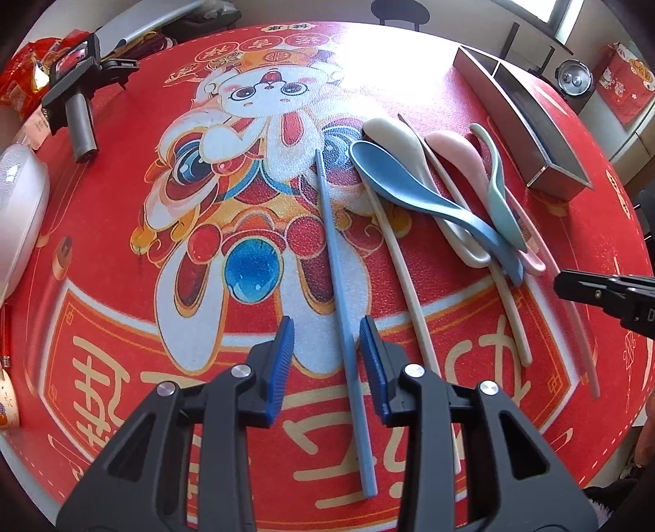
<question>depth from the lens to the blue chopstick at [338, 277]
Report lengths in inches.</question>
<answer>5.5 inches</answer>
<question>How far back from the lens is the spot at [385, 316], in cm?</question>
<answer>13.4 centimeters</answer>
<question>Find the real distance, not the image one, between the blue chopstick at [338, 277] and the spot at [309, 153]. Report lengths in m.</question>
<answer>0.099 meters</answer>
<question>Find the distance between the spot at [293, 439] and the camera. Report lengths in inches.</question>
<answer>4.3 inches</answer>
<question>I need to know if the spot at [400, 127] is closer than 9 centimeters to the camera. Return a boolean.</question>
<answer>false</answer>
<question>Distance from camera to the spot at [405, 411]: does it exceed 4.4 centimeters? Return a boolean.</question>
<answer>true</answer>
